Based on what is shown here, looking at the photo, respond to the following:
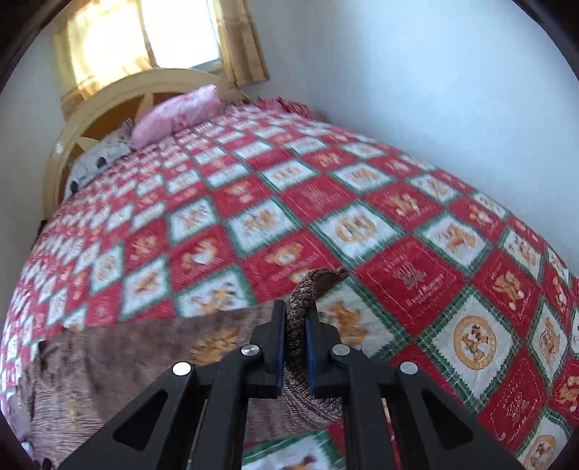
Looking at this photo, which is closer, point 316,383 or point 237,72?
point 316,383

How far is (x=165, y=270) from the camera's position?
0.270 meters

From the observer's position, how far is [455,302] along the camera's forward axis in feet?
0.536

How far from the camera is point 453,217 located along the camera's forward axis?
25.2cm

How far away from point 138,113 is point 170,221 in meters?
1.335

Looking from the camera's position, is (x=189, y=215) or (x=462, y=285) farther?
(x=189, y=215)

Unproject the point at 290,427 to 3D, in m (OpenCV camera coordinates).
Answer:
(-0.001, 0.119, 0.114)

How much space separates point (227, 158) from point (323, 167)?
252mm

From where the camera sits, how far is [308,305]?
4.35 inches

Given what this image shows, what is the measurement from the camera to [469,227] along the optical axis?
23.2 cm

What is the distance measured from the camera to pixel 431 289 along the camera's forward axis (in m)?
0.181

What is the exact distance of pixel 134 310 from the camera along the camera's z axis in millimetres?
227

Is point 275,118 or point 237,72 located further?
point 237,72

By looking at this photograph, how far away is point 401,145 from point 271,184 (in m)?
1.116

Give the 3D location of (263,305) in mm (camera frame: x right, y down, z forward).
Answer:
(-27, 54, 207)

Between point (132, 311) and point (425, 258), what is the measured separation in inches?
14.07

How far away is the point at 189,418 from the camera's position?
48 millimetres

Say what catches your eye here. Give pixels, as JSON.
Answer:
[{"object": "knit", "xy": [307, 289]}]
